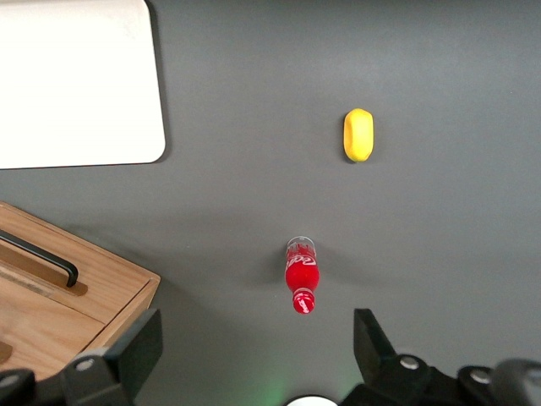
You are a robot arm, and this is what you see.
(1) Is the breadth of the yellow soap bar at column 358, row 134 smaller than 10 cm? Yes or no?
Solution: yes
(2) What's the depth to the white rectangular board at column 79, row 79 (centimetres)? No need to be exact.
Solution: approx. 54 cm
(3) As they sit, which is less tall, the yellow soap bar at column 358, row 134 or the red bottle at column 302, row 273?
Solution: the yellow soap bar
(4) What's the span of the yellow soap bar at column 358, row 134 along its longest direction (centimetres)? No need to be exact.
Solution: approx. 8 cm
